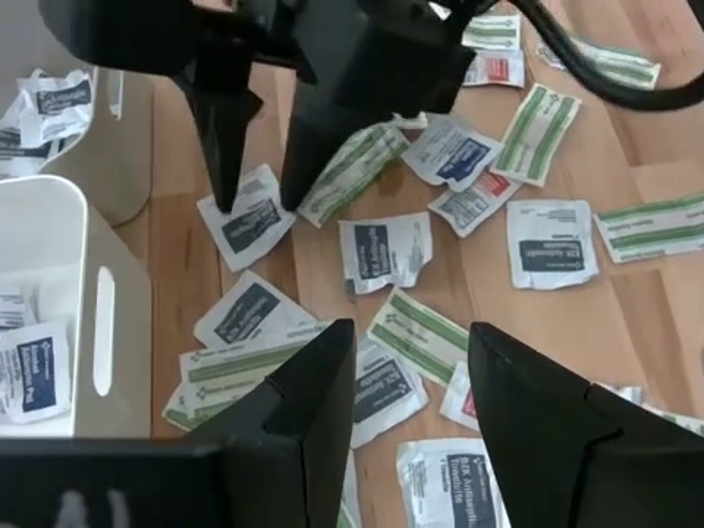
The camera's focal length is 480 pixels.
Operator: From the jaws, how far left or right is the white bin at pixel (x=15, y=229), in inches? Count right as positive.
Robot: -7.6
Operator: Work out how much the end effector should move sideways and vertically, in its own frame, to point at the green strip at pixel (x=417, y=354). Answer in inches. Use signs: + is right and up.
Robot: (0.5, -3.1)
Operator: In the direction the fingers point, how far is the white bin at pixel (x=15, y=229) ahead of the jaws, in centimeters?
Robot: 13.4
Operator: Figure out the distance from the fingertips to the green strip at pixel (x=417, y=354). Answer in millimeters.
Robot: 154
